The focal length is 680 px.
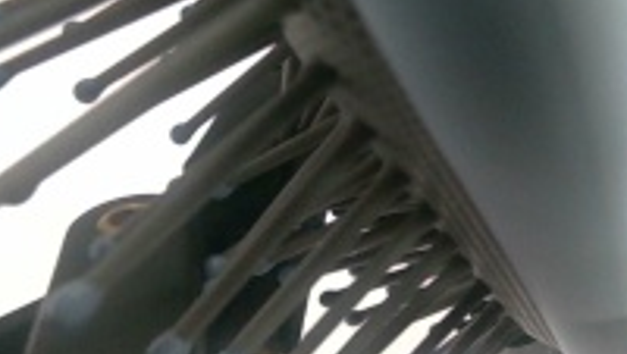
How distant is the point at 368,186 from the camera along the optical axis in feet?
0.243

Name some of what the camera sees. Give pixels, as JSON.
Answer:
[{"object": "grey bristles", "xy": [173, 45]}]

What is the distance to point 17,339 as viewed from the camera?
76mm

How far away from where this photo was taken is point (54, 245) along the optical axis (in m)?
0.208

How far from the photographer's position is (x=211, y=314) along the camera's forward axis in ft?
0.217

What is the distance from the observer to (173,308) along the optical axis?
0.222 ft

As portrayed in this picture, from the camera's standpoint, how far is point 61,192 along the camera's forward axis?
0.221 metres

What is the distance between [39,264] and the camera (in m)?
0.204
